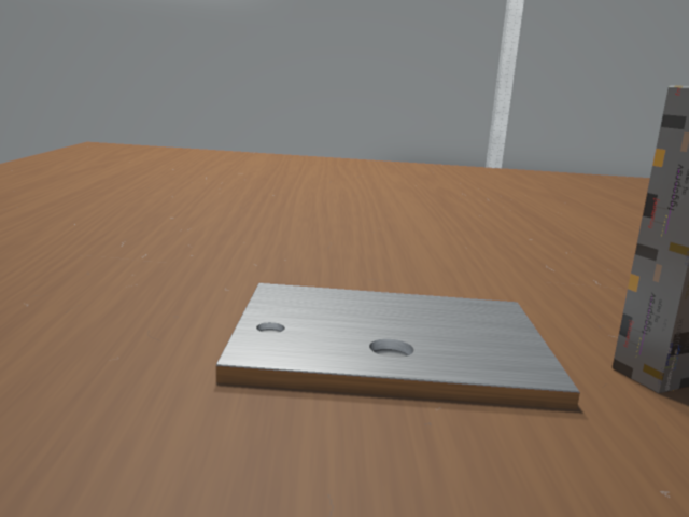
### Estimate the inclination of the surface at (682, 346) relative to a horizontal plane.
About 90 deg.

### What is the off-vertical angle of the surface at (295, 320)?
About 90 deg.

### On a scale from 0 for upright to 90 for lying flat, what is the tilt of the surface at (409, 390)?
About 0 deg.

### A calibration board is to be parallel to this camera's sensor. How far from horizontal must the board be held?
About 74 deg.

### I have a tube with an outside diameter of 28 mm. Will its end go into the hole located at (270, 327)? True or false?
False.

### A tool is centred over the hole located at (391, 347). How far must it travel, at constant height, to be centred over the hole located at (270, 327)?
About 66 mm.

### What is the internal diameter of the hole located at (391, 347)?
About 23 mm.

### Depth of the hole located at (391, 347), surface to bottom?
About 6 mm.

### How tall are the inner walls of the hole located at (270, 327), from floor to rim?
About 4 mm.

